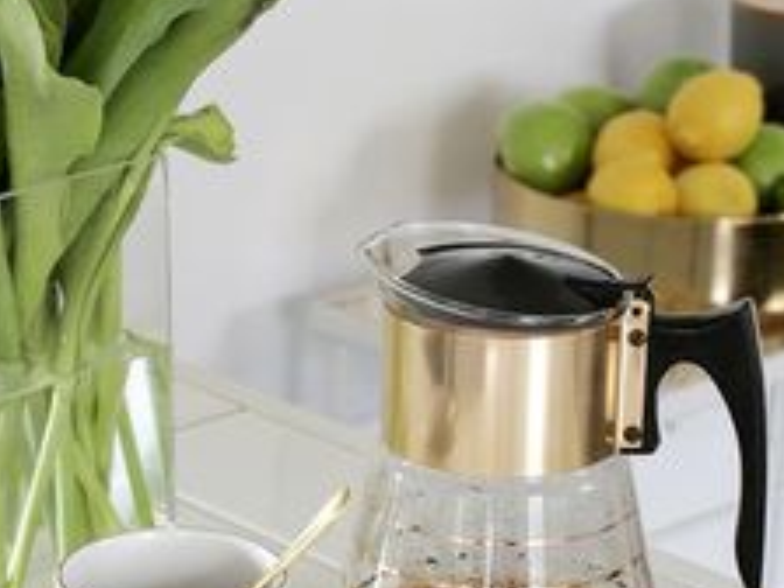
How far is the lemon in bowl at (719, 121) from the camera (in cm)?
238.3
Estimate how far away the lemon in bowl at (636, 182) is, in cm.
235.5
